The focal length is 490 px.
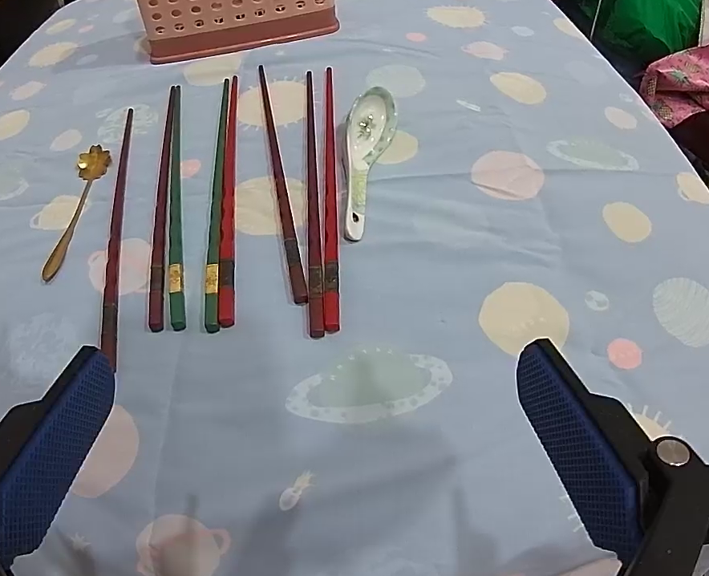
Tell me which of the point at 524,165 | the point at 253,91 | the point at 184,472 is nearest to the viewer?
the point at 184,472

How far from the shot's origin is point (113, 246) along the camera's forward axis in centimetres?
27.3

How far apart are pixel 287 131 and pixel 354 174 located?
6.9cm

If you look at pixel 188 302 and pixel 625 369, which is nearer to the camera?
pixel 625 369

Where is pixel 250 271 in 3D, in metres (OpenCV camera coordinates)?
(-0.056, -0.008, 0.266)

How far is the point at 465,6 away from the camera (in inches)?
18.71

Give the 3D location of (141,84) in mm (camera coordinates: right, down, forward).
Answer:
(-189, -177, 386)

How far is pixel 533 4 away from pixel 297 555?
1.920 feet

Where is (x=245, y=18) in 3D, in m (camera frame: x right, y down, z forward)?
(-0.096, -0.240, 0.391)

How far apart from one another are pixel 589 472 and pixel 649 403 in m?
0.168

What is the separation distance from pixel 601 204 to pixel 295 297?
7.99 inches

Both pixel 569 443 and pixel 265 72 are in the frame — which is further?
pixel 265 72

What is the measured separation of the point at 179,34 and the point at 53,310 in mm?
285

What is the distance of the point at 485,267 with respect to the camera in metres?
0.265

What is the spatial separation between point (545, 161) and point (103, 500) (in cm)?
32.9

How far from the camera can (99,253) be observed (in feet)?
0.897

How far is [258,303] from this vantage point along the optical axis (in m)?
0.255

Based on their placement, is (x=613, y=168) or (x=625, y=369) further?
(x=613, y=168)

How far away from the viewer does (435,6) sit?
47.0cm

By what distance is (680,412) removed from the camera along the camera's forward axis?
0.683 feet

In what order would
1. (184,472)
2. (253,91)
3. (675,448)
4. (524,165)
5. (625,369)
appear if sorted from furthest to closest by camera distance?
1. (253,91)
2. (524,165)
3. (625,369)
4. (184,472)
5. (675,448)

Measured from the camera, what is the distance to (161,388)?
8.81 inches

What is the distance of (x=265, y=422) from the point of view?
0.710 ft
